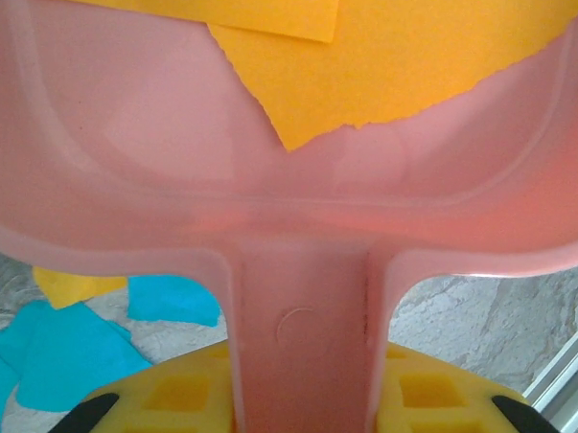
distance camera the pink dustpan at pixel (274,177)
0.092 m
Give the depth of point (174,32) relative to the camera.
0.086 m
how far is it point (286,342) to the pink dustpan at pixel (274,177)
0.043 m
